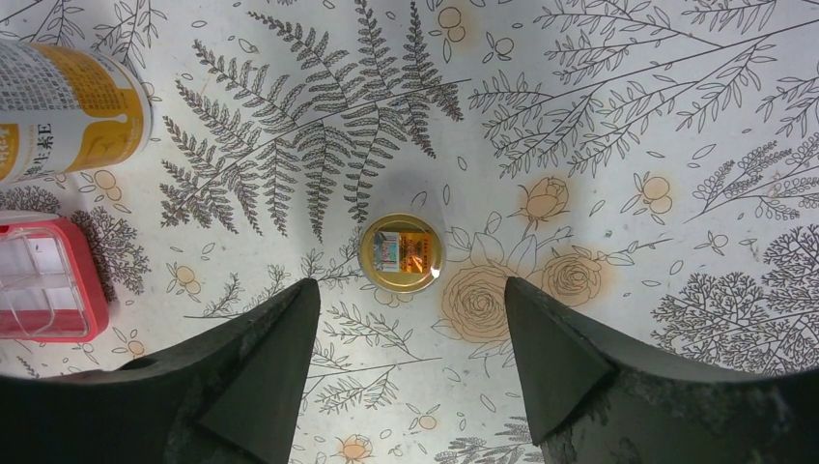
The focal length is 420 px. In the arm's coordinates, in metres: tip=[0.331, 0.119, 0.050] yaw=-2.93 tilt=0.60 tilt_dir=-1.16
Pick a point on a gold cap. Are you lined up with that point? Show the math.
Gold cap: at (402, 252)
Going straight down, the gripper lands at: (422, 258)
Error right in the image ≈ -0.009 m
Error up in the image ≈ 0.002 m
Image right, in the arm's axes = (cos(yaw), sin(yaw)) = (cos(-2.93), sin(-2.93)) = (-0.978, -0.210)
Image up, in the arm's axes = (-sin(yaw), cos(yaw)) = (0.210, -0.978)
Move = error right · image right + error up · image up = -0.009 · (-0.978, -0.210) + 0.002 · (0.210, -0.978) = (0.009, 0.000) m
Goal = tip + move = (0.331, 0.119) + (0.009, 0.000) = (0.340, 0.119) m
Distance to move = √(0.009² + 0.000²) = 0.009 m
Lined up (within 0.02 m)? 0.009 < 0.02, so yes
